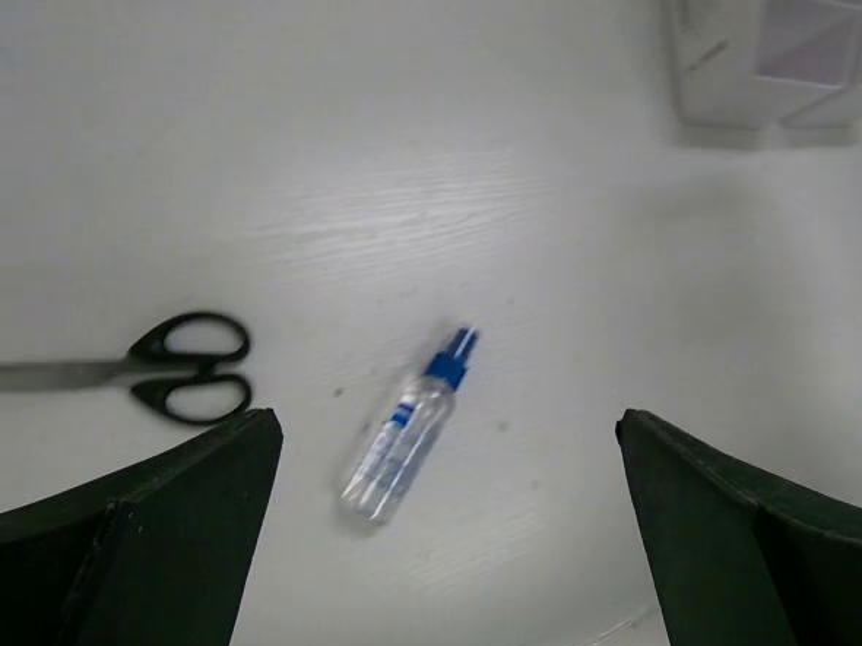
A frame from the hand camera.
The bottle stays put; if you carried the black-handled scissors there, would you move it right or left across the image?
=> Right.
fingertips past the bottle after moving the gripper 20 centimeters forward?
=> Yes.
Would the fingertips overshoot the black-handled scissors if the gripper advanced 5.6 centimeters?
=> No.
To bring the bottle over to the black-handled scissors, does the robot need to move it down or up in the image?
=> Up.
